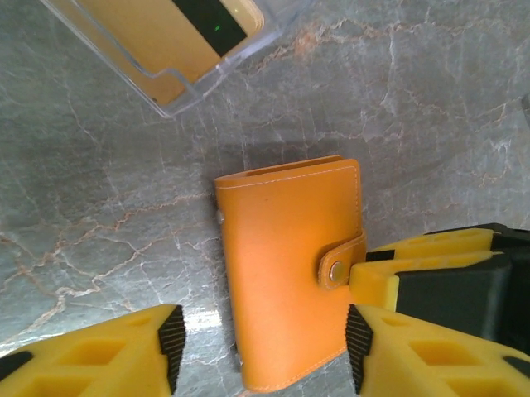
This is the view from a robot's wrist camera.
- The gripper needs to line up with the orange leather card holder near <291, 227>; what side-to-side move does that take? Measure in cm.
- right 1.2 centimeters
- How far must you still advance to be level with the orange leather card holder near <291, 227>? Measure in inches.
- 2.3 inches
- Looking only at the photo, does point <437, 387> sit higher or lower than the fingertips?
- lower
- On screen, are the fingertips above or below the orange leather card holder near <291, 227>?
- below
